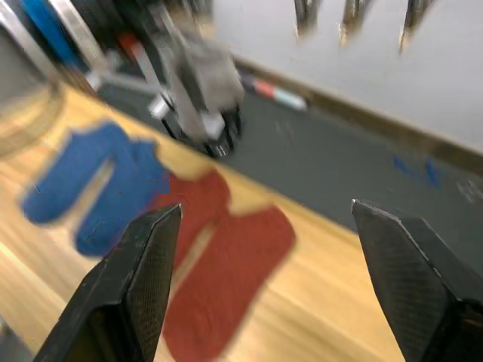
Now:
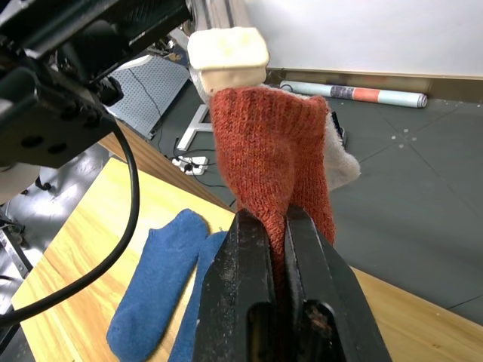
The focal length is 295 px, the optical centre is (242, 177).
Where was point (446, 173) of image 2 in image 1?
[306, 163]
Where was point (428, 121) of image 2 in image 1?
[304, 122]
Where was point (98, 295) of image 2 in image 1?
[3, 177]
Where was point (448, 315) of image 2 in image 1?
[270, 193]
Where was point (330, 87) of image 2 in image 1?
[239, 75]
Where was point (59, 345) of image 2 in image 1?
out of view
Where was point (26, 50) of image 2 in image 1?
out of view
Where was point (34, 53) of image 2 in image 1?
out of view
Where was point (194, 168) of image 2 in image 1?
hidden
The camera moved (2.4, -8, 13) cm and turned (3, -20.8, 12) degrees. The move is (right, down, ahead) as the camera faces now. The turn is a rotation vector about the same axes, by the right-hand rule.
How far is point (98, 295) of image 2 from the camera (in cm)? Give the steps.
Match in image 1: (3, 177)
Lens distortion: small
With the camera's turn undone = (3, 177) rotated by (-3, 20.8, -12) degrees = (149, 222)
Disparity in y = 222 − 295 = -73 px
Pixels from centre = 222 − 177 = 45 px
Depth = (focal length × move down − pixels from centre × move ahead) / disparity = (295 × (-8) − 45 × 13) / (-73) = (-2360 − 585) / (-73) = -2945 / (-73) = 40.3 cm
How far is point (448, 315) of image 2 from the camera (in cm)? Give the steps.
Match in image 1: (270, 193)
Lens distortion: small
With the camera's turn undone = (270, 193) rotated by (-3, 20.8, -12) degrees = (392, 192)
Disparity in y = 192 − 315 = -123 px
Pixels from centre = 192 − 177 = 15 px
Depth = (focal length × move down − pixels from centre × move ahead) / disparity = (295 × (-8) − 15 × 13) / (-123) = (-2360 − 195) / (-123) = -2555 / (-123) = 20.8 cm
